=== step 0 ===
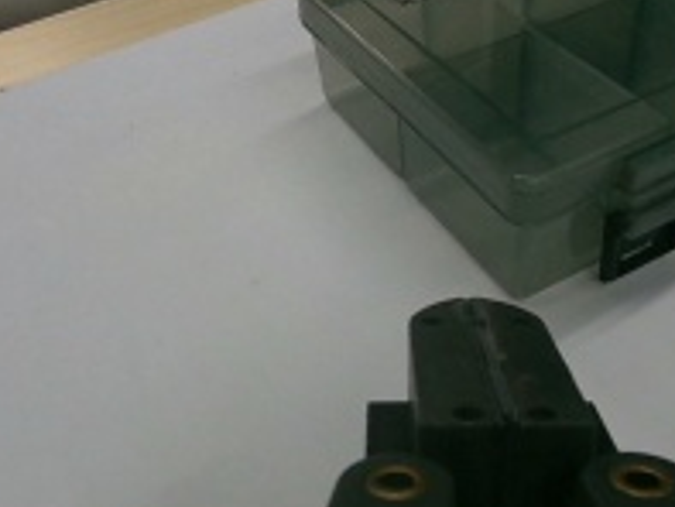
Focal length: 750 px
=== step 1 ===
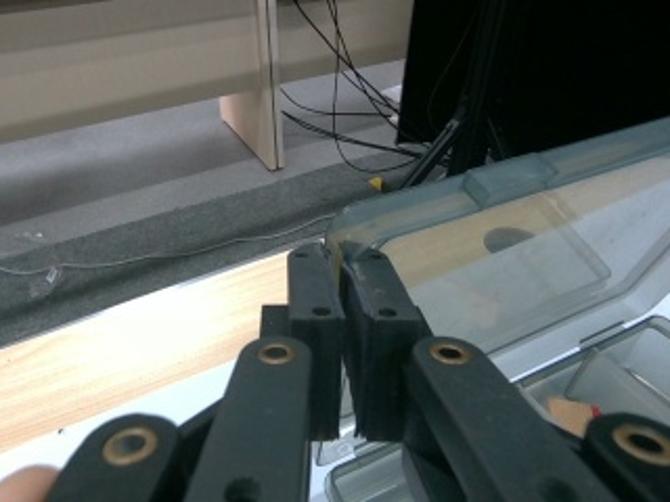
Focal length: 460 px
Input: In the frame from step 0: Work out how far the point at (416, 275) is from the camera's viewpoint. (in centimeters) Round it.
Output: 22 centimeters.
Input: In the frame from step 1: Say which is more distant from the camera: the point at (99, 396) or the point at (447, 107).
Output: The point at (447, 107) sits farther back.
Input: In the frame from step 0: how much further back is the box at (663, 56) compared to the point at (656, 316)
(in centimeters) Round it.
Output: Just about 5 centimeters.
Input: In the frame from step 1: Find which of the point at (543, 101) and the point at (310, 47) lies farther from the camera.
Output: I'd go with the point at (310, 47).
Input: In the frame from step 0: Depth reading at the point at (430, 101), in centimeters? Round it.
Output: Somewhere near 21 centimeters.
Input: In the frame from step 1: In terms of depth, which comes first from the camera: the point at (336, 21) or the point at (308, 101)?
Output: the point at (336, 21)
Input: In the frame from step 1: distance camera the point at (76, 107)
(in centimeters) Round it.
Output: I'd say 130 centimeters.
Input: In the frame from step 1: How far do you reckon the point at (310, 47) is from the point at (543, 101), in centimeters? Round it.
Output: I'd say 75 centimeters.
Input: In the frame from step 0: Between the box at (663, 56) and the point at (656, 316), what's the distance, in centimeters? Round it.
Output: That's roughly 10 centimeters.
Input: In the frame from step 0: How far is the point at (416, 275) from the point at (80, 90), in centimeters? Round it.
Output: Best guess: 17 centimeters.
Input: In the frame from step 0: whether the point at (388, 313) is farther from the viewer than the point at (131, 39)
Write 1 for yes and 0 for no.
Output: 0
